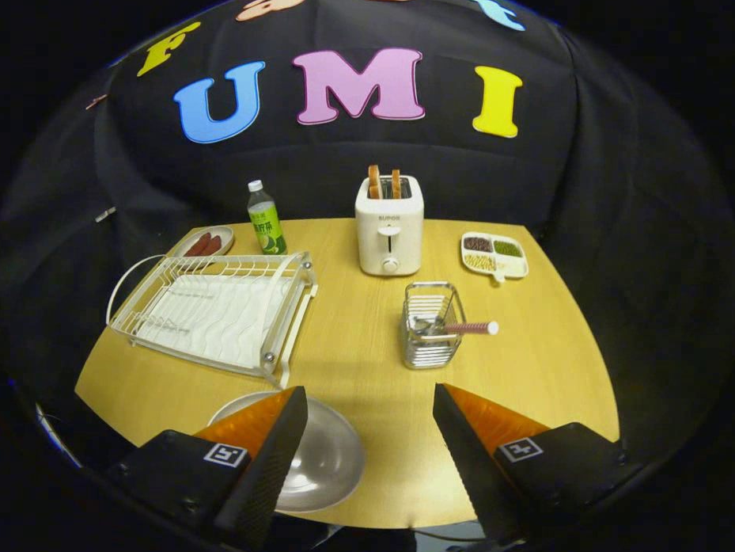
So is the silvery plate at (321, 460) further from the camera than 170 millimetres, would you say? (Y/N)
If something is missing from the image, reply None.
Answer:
Y
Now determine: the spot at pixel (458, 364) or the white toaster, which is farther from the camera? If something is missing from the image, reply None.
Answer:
the white toaster
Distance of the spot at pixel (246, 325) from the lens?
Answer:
409 millimetres
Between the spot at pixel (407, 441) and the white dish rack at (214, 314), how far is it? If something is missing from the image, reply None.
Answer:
416 millimetres
